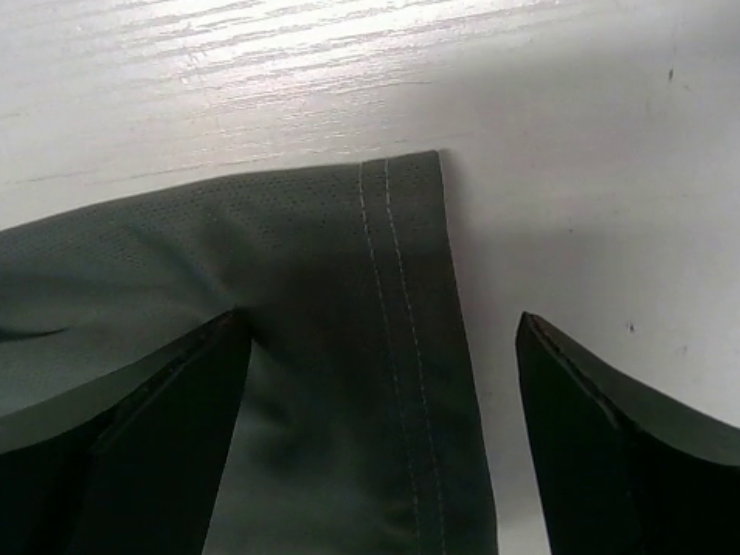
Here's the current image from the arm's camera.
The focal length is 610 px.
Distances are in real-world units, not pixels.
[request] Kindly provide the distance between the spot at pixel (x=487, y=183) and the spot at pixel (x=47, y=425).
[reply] Roughly 10.9 centimeters in a straight line.
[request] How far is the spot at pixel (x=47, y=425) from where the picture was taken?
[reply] It's 8.2 centimeters away.
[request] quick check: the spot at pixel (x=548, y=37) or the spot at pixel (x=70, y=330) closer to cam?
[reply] The nearer one is the spot at pixel (x=548, y=37).
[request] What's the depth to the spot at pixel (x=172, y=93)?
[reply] It's roughly 15.2 centimeters from the lens.
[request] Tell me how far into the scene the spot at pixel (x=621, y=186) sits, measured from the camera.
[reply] About 14.8 centimeters from the camera.
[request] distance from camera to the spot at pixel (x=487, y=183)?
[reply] Depth: 15.1 centimeters.
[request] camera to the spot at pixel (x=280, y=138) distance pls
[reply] 15.3 centimeters from the camera.
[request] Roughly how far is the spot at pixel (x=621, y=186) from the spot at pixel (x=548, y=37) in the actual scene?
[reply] It's about 4.1 centimeters.
